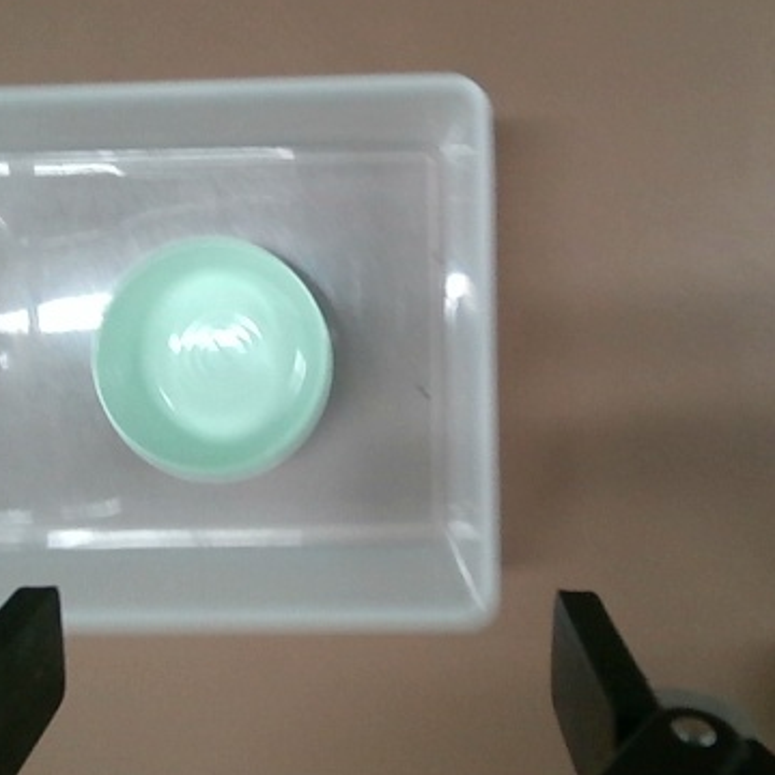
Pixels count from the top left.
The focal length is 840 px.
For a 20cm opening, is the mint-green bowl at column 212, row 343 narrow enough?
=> yep
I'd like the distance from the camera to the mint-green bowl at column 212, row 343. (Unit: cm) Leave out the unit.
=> 46.5
